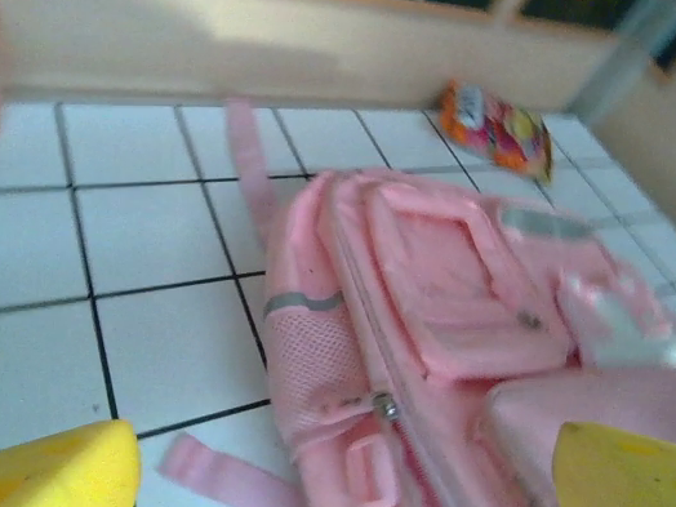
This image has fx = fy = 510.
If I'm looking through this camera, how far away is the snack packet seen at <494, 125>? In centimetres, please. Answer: Around 60.0 cm.
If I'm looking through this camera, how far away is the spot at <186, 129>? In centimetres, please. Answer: Around 46.6 cm.
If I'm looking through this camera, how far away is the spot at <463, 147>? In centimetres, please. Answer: Around 60.8 cm.
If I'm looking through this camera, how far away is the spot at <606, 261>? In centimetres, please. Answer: Around 42.6 cm.
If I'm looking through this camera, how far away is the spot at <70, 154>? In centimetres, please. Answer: Around 40.3 cm.
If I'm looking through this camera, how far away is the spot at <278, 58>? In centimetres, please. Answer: Around 52.9 cm.
